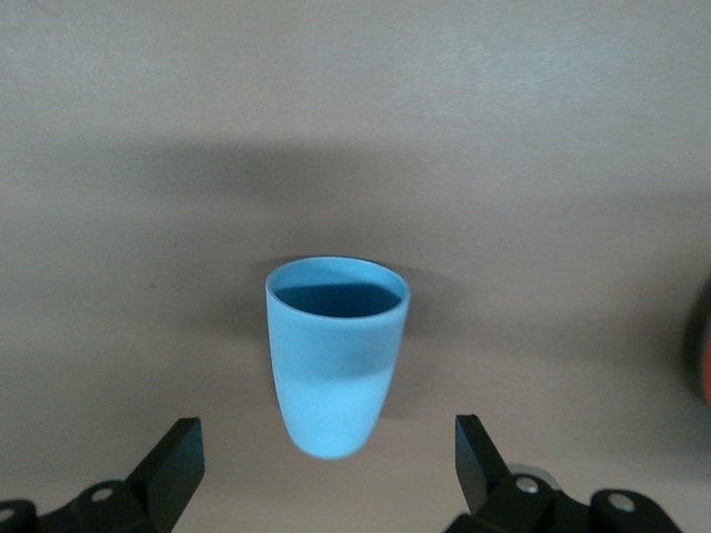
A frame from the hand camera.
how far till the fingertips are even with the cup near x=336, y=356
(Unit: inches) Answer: 2.3 in.
